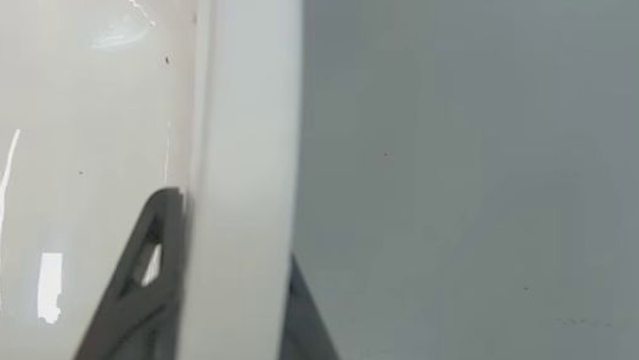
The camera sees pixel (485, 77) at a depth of 240 mm.
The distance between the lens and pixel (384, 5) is 238 mm.
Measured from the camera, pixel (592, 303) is 239 mm away.
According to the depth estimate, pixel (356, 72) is 236 mm from the camera.
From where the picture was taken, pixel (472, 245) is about 238 mm away.
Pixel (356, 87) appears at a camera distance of 236 mm.
